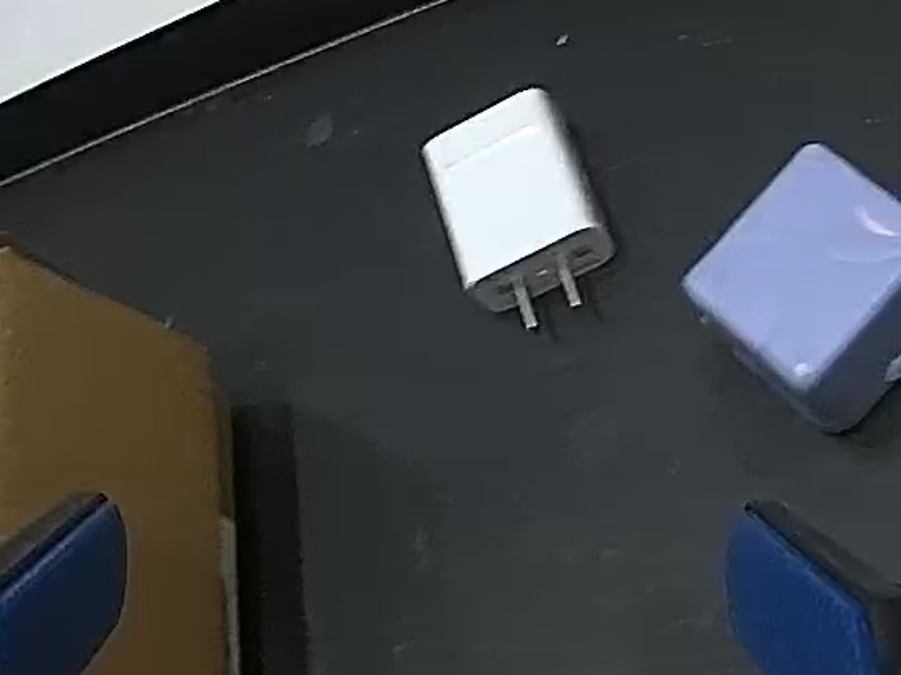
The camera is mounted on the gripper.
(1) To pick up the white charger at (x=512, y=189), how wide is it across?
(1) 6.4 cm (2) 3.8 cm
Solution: (2) 3.8 cm
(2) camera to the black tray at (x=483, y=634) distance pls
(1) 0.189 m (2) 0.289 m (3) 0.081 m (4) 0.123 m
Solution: (2) 0.289 m
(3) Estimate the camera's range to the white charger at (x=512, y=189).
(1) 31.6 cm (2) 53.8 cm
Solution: (1) 31.6 cm
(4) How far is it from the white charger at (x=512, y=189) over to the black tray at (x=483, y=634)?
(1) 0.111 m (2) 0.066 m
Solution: (1) 0.111 m
